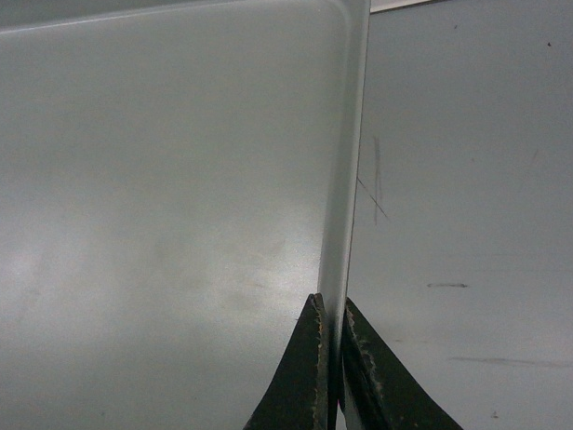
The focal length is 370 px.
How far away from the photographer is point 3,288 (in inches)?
5.44

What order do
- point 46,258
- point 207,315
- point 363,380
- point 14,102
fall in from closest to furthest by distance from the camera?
point 363,380 < point 207,315 < point 46,258 < point 14,102

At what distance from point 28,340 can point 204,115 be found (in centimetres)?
10.2

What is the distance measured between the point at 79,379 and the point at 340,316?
0.294 feet

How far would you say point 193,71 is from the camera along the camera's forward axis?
158 millimetres

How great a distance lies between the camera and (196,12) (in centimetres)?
17.3

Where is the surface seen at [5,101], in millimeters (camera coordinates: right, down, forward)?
(-134, -54, 179)

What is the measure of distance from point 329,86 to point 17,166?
13.5 centimetres

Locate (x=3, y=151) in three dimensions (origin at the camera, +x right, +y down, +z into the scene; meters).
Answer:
(-0.125, -0.028, 0.165)

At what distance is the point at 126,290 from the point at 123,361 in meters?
0.022

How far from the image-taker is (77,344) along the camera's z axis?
0.122m

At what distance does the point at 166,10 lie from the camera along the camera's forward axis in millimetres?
179

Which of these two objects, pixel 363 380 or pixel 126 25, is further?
pixel 126 25

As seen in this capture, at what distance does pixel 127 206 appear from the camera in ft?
0.450

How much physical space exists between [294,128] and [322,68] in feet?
0.096

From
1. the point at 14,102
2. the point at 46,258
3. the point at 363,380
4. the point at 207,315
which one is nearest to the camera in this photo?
the point at 363,380

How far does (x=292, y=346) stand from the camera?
0.077 metres

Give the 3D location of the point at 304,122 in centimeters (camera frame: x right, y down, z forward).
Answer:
(0.7, -3.3, 13.2)

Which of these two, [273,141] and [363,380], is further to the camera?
[273,141]

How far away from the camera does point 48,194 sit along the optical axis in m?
0.148

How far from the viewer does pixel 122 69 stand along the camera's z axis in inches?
6.61

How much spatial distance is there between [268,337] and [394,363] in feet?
0.150
